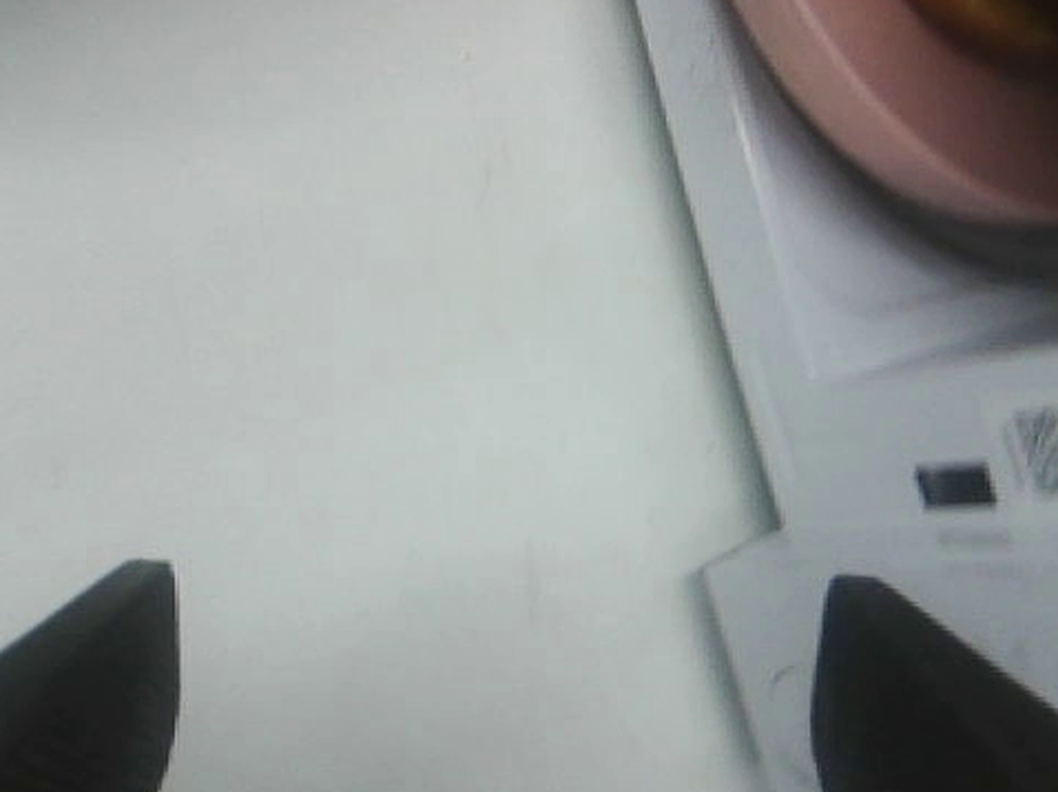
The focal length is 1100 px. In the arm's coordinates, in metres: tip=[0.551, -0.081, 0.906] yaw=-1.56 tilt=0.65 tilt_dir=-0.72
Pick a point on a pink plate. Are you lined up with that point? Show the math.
Pink plate: at (990, 144)
Going straight down, the gripper lands at: (182, 553)
Error right in the picture ≈ 0.213 m
Error up in the picture ≈ 0.114 m
Picture right, in the arm's axes = (cos(yaw), sin(yaw)) = (cos(-1.56), sin(-1.56)) = (0.011, -1.000)
Picture up, in the arm's axes = (-sin(yaw), cos(yaw)) = (1.000, 0.011)
Move = error right × picture right + error up × picture up = 0.213 × (0.011, -1.000) + 0.114 × (1.000, 0.011) = (0.116, -0.212) m
Goal = tip + move = (0.551, -0.081) + (0.116, -0.212) = (0.667, -0.293) m
Length of the move = √(0.116² + (-0.212)²) = 0.242 m
Lined up (within 0.02 m)? 0.242 ≥ 0.02, so no
